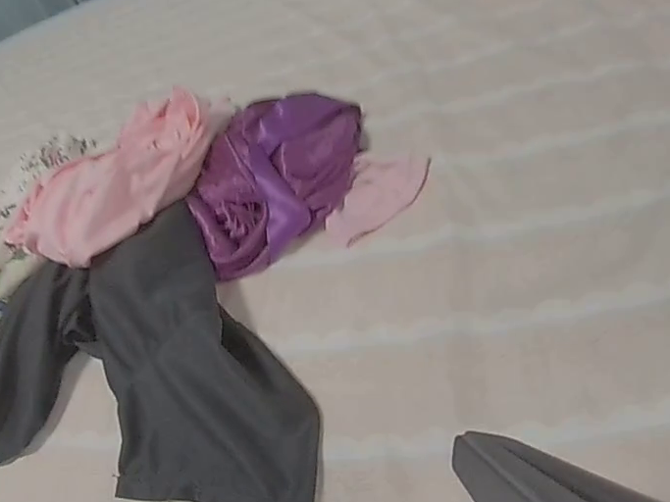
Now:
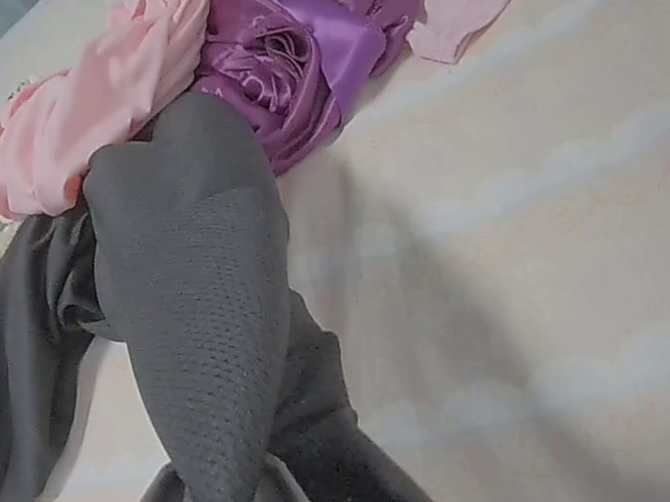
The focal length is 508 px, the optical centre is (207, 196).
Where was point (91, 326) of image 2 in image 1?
[81, 344]
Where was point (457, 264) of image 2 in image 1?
[302, 371]
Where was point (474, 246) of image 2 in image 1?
[314, 365]
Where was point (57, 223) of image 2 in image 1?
[74, 272]
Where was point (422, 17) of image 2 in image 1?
[340, 207]
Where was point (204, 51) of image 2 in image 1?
[197, 180]
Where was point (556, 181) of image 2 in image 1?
[367, 343]
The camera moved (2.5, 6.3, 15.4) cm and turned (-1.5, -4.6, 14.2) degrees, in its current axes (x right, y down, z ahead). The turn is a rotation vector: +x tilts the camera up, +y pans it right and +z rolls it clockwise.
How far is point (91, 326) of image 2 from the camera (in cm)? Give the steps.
Same point in image 1: (81, 344)
Lens distortion: small
Corrected for the turn = (81, 344) rotated by (1.5, 4.6, -14.2) degrees = (161, 349)
Disparity in x = 161 − 91 = 70 px
Pixels from centre = 161 − 207 = -46 px
Depth = (focal length × move right − pixels from centre × move ahead) ÷ disparity = (508 × 2.5 − (-46) × 15.4) ÷ 70 = (1270 − (-708.4)) ÷ 70 = 1978.4 ÷ 70 = 28.3 cm
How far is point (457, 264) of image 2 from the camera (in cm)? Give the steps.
Same point in image 1: (302, 371)
Lens distortion: too large to triangulate
Estimated depth ≈ 17.6 cm
